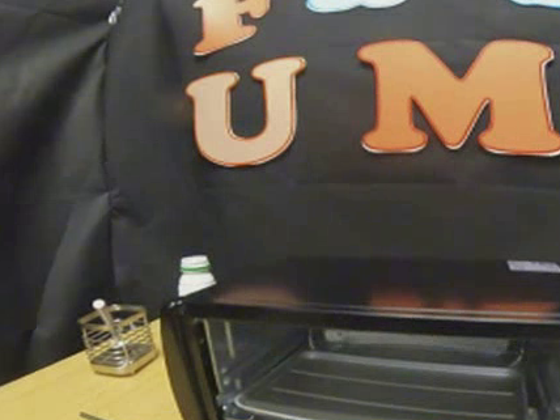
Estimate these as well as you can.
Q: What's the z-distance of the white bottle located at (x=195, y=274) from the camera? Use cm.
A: 59.9 cm
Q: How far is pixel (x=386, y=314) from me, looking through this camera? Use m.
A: 0.252 m
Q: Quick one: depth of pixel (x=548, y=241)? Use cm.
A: 62.4 cm
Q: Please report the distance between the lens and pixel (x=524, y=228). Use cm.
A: 64.3 cm
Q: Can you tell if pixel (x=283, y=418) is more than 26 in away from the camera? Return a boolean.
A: false
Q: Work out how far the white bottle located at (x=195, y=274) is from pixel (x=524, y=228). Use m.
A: 0.539 m
